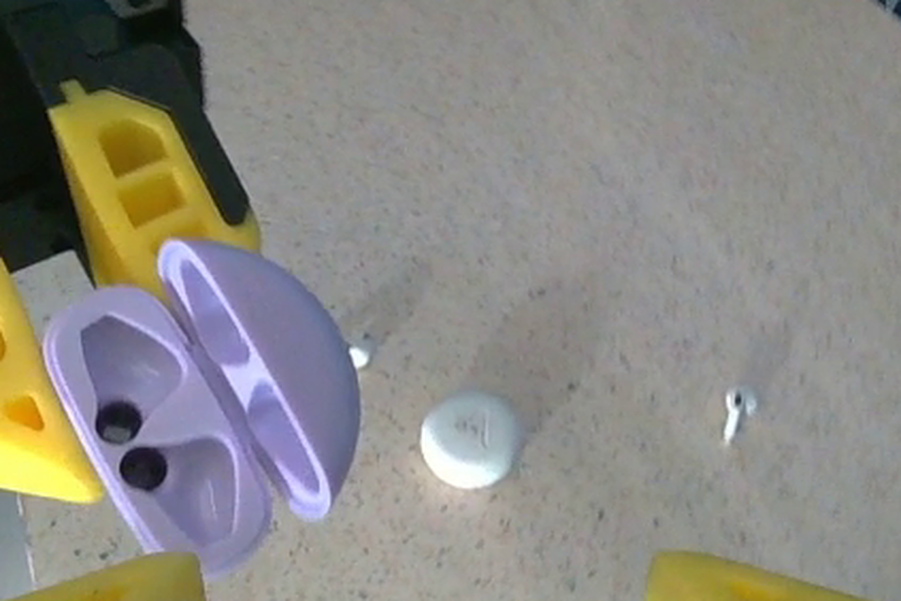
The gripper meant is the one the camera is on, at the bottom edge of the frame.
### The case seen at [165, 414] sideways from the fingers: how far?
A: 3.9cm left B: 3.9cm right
A

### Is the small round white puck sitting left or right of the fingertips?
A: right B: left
A

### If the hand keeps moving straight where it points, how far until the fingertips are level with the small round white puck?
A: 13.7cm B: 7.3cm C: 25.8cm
C

